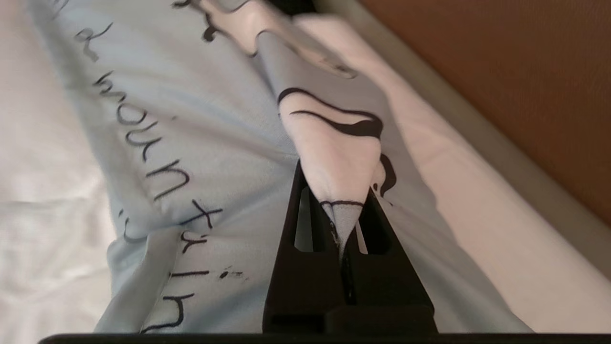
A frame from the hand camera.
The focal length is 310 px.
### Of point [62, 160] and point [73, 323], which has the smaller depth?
point [73, 323]

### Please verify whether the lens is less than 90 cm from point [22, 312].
yes

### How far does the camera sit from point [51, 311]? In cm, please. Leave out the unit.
37.2

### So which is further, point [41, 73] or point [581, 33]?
point [41, 73]

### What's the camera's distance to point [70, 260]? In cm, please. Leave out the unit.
40.9

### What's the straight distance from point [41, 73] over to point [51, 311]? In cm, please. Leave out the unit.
33.0

